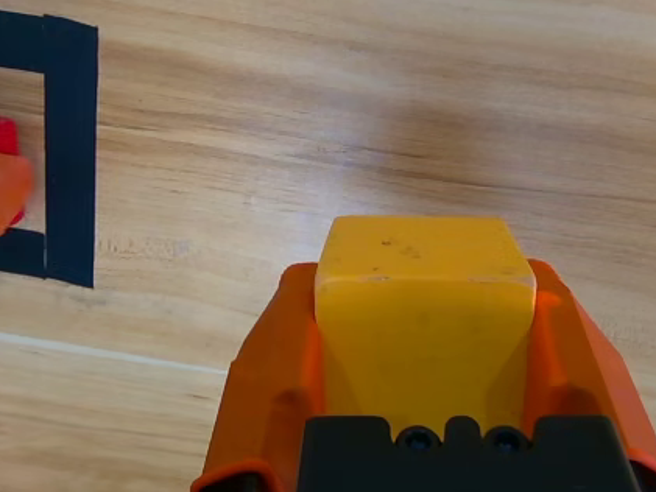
For the spot at pixel x=315, y=486 and the yellow cube at x=424, y=307, whose distance to the camera is larger? Answer in a sentence.
Answer: In terms of distance to the camera, between the spot at pixel x=315, y=486 and the yellow cube at x=424, y=307 the larger belongs to the yellow cube at x=424, y=307.
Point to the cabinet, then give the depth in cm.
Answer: This photo doesn't show any cabinet.
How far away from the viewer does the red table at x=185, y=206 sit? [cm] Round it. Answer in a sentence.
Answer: I don't see the red table anywhere in the frame.
